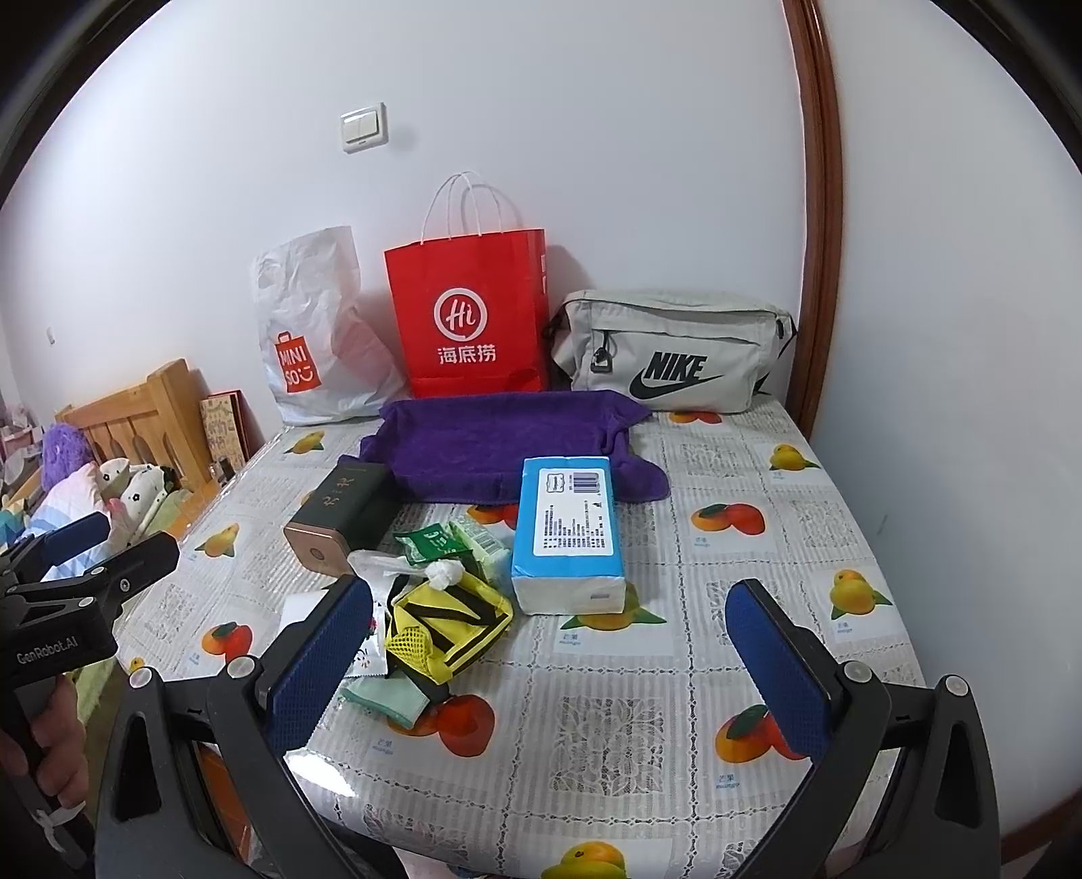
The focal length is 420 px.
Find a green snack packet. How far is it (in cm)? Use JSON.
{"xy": [414, 544], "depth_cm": 38.6}
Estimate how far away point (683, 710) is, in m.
0.257
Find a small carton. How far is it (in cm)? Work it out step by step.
Position in the image: (565, 560)
Edge pixels: (514, 536), (617, 534)
Size in pixels = √((617 - 514)² + (536 - 534)²) = 103 px
Real size ≈ 8.6 cm
Distance = focal length × real size / size in pixels = 420 × 8.6 / 103 = 35.1 cm
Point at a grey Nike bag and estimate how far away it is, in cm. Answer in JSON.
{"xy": [670, 349], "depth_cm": 57.6}
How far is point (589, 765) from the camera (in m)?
0.229
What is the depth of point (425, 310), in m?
0.597
